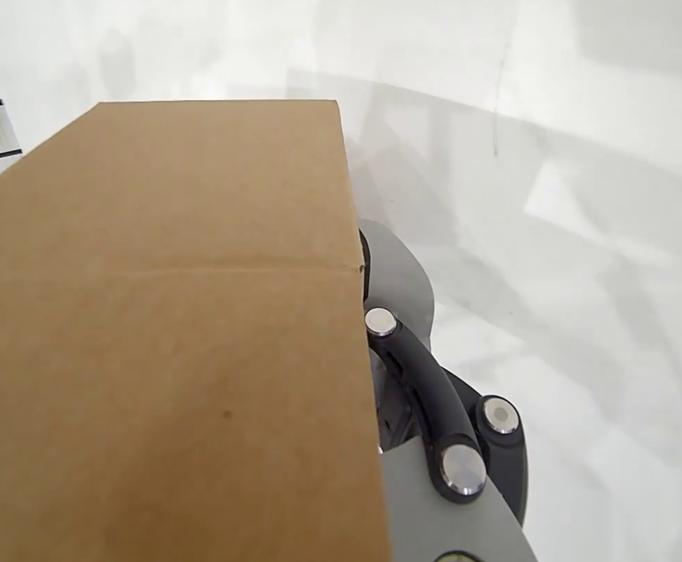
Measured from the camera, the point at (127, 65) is 216 millimeters away.
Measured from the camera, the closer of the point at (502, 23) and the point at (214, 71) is the point at (502, 23).
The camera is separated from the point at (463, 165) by 114 millimeters.
